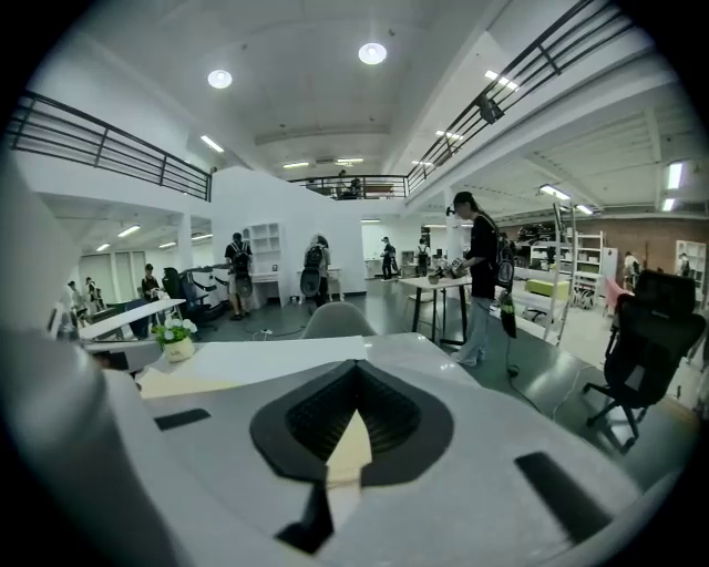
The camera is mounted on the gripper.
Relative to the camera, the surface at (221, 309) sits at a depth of 2.91 m.
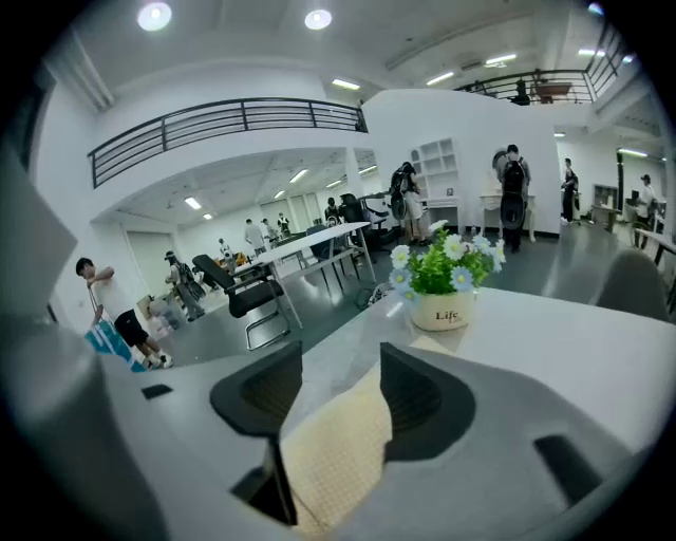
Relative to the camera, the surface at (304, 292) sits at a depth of 2.28 m.
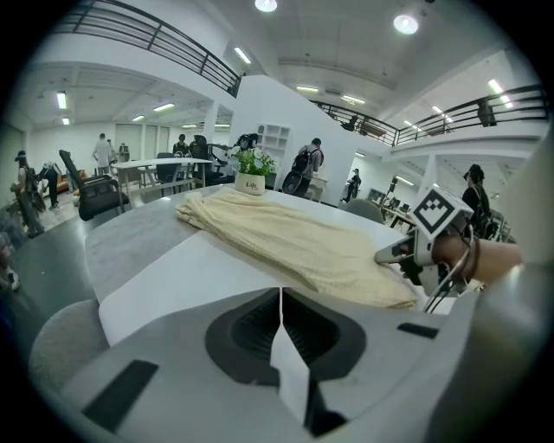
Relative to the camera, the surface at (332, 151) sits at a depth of 3.31 m.
